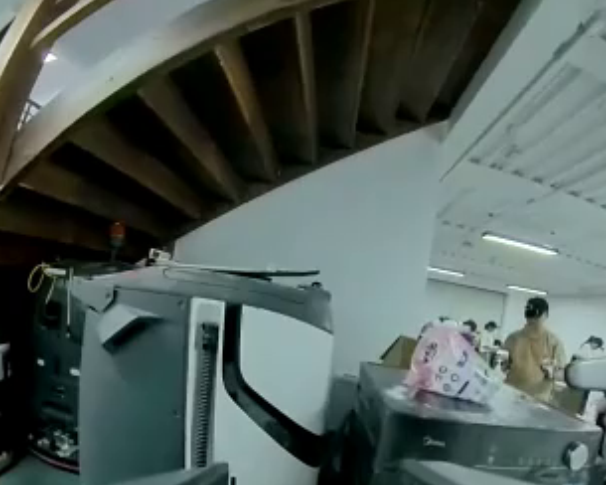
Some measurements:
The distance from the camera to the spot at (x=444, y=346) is 722 mm.
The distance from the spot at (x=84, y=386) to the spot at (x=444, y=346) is 932 mm.
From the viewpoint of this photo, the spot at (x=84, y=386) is 572 mm away.
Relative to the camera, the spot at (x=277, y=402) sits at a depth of 620 mm.
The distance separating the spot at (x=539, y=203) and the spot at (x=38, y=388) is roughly 4455 mm.
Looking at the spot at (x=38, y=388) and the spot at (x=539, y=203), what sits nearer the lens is the spot at (x=38, y=388).
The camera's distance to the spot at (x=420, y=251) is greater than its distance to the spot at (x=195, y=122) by 741 mm.
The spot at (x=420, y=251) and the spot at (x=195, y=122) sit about 1585 mm from each other.
